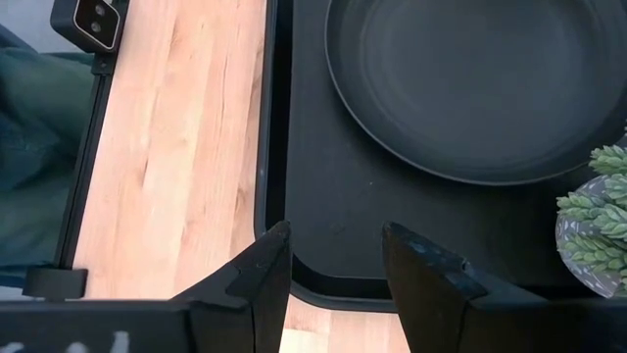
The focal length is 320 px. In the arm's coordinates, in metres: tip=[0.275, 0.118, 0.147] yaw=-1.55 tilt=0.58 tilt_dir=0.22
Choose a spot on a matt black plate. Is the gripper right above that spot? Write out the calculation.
Matt black plate: pixel (480, 81)
Spot straight below the gripper: (348, 240)
Gap right in the picture ~ 0.115 m
Gap up in the picture ~ 0.132 m
Picture right, in the arm's axes = (cos(yaw), sin(yaw)) = (cos(-1.55), sin(-1.55)) = (0.021, -1.000)
Picture up, in the arm's axes = (-sin(yaw), cos(yaw)) = (1.000, 0.021)
Move = gap right * picture right + gap up * picture up = 0.115 * (0.021, -1.000) + 0.132 * (1.000, 0.021) = (0.134, -0.112) m
Goal = tip + move = (0.275, 0.118) + (0.134, -0.112) = (0.409, 0.006) m
Distance to move = sqrt(0.134**2 + (-0.112)**2) = 0.175 m
Lined up (within 0.02 m)? 0.175 >= 0.02, so no
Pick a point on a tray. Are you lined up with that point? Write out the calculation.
Tray: pixel (336, 186)
Spot straight below the gripper: (348, 240)
Gap right in the picture ~ -0.009 m
Gap up in the picture ~ 0.044 m
Picture right, in the arm's axes = (cos(yaw), sin(yaw)) = (cos(-1.55), sin(-1.55)) = (0.021, -1.000)
Picture up, in the arm's axes = (-sin(yaw), cos(yaw)) = (1.000, 0.021)
Move = gap right * picture right + gap up * picture up = -0.009 * (0.021, -1.000) + 0.044 * (1.000, 0.021) = (0.044, 0.010) m
Goal = tip + move = (0.275, 0.118) + (0.044, 0.010) = (0.319, 0.128) m
Distance to move = sqrt(0.044**2 + 0.010**2) = 0.045 m
Lined up (within 0.02 m)? 0.045 >= 0.02, so no
